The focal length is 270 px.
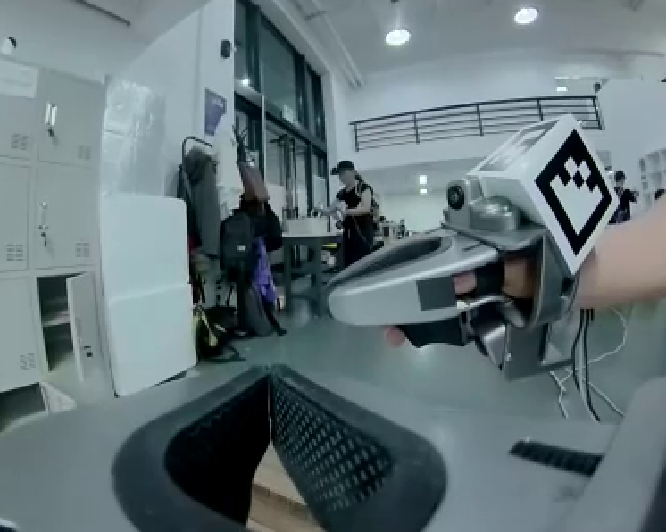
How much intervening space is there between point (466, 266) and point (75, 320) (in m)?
1.243

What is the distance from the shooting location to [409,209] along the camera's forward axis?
6876 mm

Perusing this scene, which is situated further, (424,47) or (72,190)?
(424,47)

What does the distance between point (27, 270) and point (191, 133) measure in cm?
183.2

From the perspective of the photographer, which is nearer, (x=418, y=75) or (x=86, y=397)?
(x=86, y=397)

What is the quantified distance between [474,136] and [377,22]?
3.523m

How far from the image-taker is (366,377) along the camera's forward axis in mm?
1598

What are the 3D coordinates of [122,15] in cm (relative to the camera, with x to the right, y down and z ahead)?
(-147.7, -188.9, 110.8)

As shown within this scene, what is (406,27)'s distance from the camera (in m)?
4.882

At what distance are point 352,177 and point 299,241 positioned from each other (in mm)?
894

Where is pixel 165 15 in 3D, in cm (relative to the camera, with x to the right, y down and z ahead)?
(-118.1, -192.4, 127.8)

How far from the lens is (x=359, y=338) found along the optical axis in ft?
7.300

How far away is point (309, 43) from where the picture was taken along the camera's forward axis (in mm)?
4559

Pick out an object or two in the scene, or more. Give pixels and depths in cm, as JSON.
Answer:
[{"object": "open door", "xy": [83, 327], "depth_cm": 82.1}]

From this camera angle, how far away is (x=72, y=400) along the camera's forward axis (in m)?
0.710

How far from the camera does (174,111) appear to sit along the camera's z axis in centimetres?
179.7

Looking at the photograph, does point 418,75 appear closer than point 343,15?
No

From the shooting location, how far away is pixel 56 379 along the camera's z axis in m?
0.781
